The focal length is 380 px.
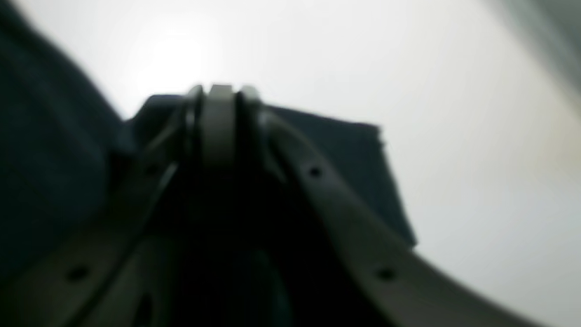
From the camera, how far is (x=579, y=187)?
1.709 ft

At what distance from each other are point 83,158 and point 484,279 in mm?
346

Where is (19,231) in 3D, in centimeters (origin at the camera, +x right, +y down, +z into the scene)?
(-14.2, 3.6, 18.4)

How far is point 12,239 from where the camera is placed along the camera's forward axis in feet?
0.60

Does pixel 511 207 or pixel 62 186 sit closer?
pixel 62 186

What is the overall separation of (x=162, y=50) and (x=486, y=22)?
465 millimetres

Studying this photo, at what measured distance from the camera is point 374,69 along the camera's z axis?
0.39m

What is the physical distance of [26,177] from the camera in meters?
0.19

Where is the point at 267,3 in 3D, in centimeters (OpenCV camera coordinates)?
(-2.2, -14.3, 33.9)

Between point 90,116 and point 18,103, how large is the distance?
0.04 meters

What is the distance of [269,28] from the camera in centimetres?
33.0

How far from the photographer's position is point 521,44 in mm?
580

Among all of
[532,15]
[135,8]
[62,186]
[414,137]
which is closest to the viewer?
[62,186]

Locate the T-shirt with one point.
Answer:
(338, 162)

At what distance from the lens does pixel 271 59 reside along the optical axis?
320 mm

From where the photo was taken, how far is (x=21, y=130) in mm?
199

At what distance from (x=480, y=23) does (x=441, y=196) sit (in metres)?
0.29

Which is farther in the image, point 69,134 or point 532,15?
point 532,15
